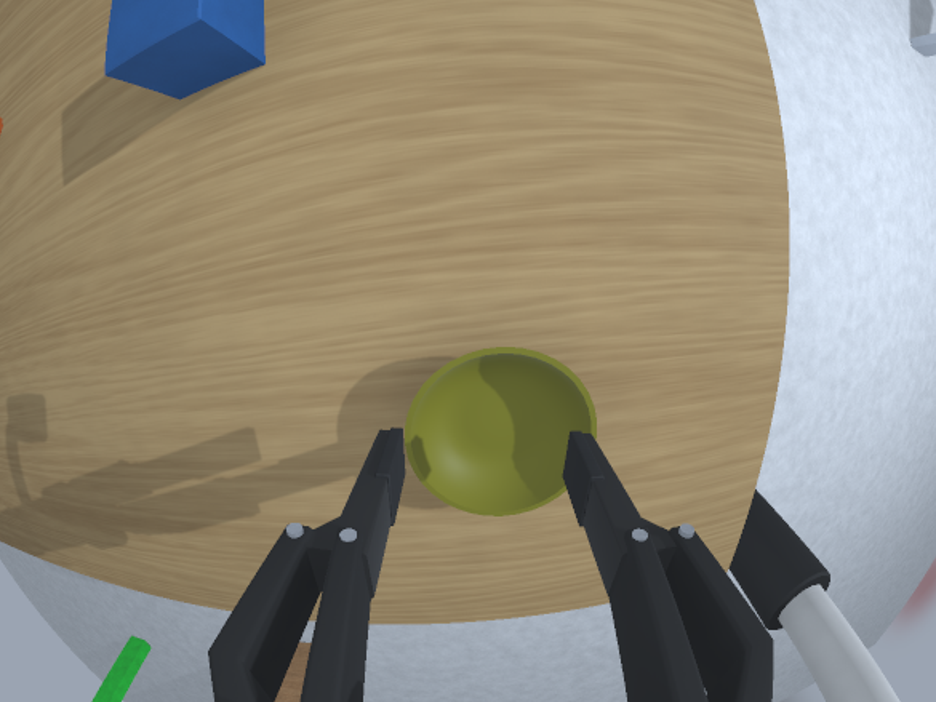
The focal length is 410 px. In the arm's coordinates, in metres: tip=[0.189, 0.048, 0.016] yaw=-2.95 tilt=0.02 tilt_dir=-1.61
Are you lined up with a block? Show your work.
Block: at (184, 35)
Where the gripper would land: (480, 396)
Error right in the picture ~ -0.129 m
Error up in the picture ~ 0.177 m
Picture right, in the arm's axes = (cos(yaw), sin(yaw)) = (cos(-2.95), sin(-2.95)) = (-0.982, -0.190)
Picture up, in the arm's axes = (-sin(yaw), cos(yaw)) = (0.190, -0.982)
Move = error right * picture right + error up * picture up = -0.129 * (-0.982, -0.190) + 0.177 * (0.190, -0.982) = (0.160, -0.149) m
New position = tip + move = (0.189, 0.048) + (0.160, -0.149) = (0.349, -0.101) m
Distance to move = sqrt(0.160**2 + (-0.149)**2) = 0.219 m
Lined up (within 0.02 m)? 0.219 >= 0.02, so no
